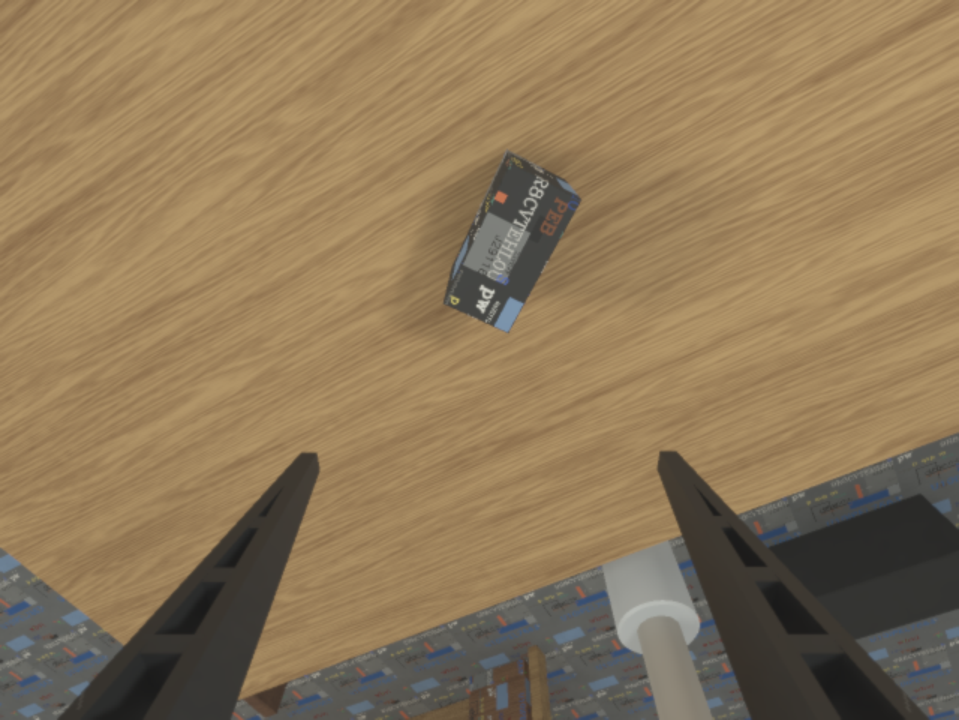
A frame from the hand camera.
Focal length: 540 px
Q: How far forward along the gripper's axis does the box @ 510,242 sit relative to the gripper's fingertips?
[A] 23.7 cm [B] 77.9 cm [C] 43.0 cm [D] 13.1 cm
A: [A]
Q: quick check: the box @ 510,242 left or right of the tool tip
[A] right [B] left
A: [A]
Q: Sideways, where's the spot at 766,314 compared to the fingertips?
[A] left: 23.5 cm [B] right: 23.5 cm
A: [B]
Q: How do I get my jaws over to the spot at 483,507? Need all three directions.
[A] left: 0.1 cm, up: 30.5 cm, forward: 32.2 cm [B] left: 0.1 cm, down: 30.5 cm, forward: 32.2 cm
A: [B]
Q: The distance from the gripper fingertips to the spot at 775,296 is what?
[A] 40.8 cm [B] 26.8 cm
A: [A]
